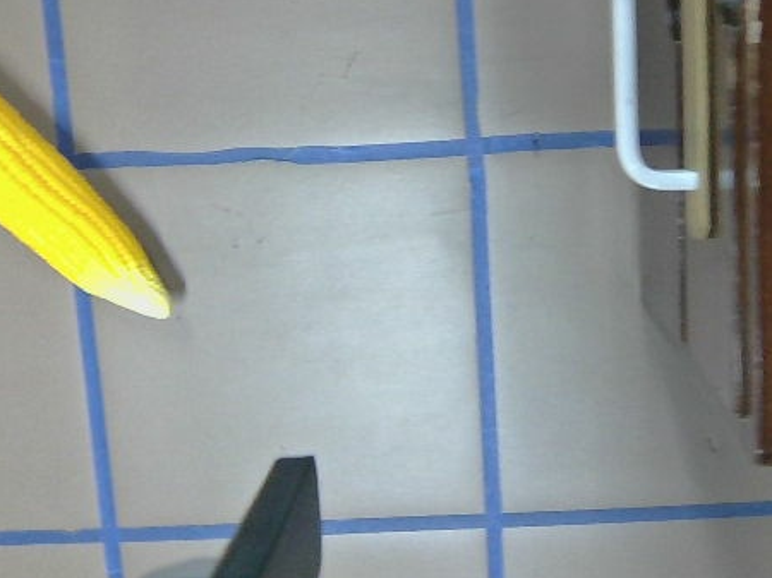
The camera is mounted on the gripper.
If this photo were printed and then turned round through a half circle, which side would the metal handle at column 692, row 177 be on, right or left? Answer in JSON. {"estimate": "left"}
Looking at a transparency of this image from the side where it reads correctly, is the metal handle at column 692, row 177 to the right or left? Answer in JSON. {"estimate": "right"}
